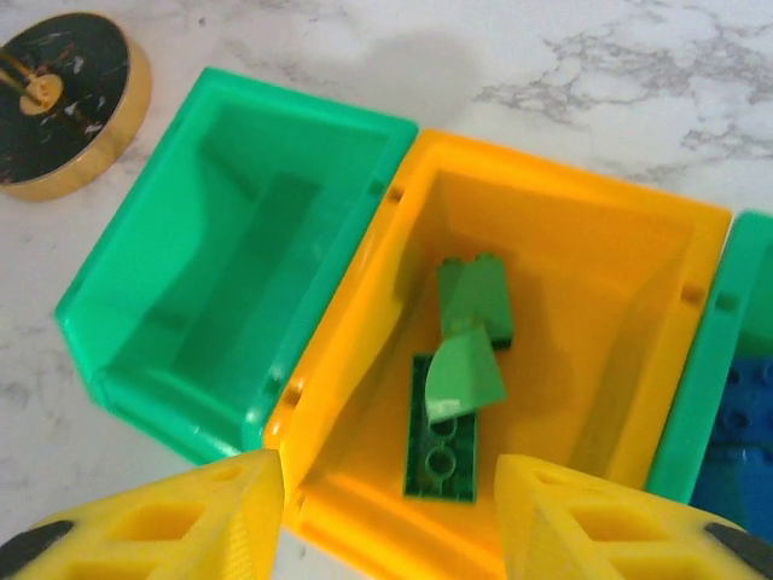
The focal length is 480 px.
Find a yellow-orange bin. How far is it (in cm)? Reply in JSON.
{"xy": [610, 260], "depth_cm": 20.6}
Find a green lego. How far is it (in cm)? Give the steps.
Position in the image: (441, 447)
Opposite edges: (409, 426), (476, 431)
Apparent size = sqrt((476 - 409)^2 + (431 - 426)^2) = 67 px
Real size: about 3.0 cm
Distance = focal length * real size / apparent size = 480 * 3.0 / 67 = 21.5 cm
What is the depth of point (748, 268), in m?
0.154
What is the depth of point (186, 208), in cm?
24.7
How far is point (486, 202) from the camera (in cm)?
20.7
